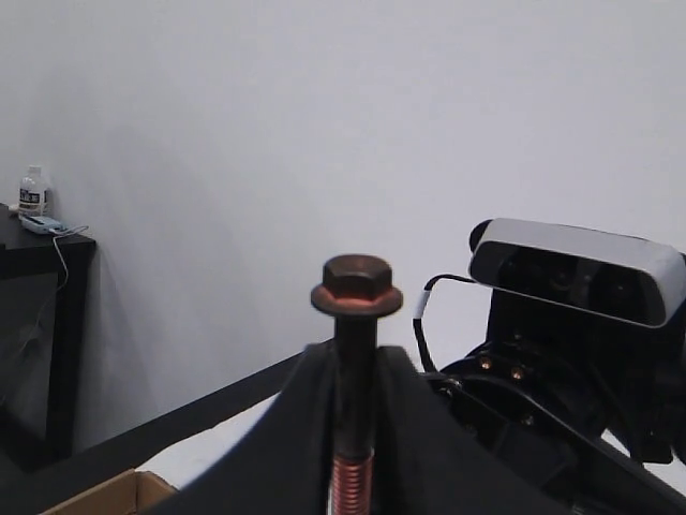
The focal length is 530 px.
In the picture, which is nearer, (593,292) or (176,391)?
(593,292)

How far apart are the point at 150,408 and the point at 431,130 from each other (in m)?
0.970

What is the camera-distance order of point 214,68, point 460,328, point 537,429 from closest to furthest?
point 537,429, point 460,328, point 214,68

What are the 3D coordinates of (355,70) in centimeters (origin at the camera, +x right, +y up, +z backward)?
(1.9, 27.2, -87.8)

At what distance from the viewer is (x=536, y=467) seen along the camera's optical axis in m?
0.173

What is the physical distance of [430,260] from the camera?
0.854 metres

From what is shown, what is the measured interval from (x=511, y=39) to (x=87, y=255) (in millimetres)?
1128

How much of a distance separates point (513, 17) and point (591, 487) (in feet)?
2.206

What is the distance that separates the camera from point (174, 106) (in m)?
1.130

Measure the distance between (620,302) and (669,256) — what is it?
22 millimetres

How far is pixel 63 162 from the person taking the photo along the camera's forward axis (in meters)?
1.380

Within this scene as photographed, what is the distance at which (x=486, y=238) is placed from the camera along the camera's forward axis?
220 mm

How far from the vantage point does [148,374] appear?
1289 mm

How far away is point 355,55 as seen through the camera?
874 mm

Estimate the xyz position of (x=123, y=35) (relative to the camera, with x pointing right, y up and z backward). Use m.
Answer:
(-0.490, 0.442, -1.190)

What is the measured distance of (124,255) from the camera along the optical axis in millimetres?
1289

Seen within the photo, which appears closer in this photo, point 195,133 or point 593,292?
point 593,292

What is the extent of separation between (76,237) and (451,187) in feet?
3.282

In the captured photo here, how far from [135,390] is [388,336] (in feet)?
2.480

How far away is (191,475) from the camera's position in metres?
0.543

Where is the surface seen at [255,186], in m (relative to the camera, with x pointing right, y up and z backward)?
(-0.172, 0.094, -1.032)

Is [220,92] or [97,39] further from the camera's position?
[97,39]

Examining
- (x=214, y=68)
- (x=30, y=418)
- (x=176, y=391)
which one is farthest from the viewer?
(x=30, y=418)
